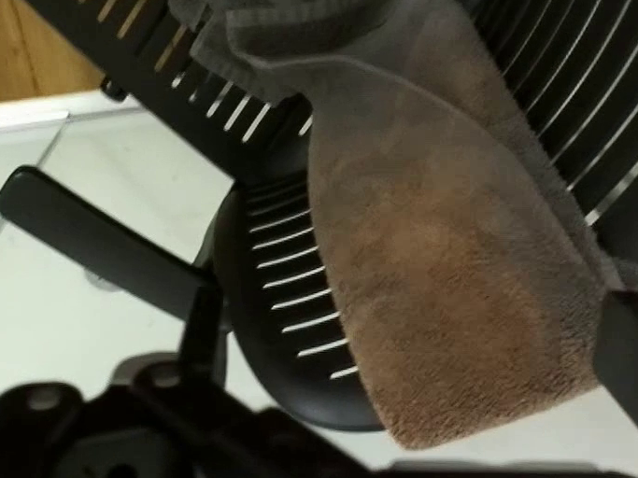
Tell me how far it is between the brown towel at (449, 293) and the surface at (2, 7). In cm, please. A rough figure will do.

108 centimeters

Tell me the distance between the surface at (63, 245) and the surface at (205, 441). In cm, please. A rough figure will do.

56 centimeters

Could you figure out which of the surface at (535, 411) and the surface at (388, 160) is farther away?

the surface at (388, 160)

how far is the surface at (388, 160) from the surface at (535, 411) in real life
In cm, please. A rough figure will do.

23 centimeters

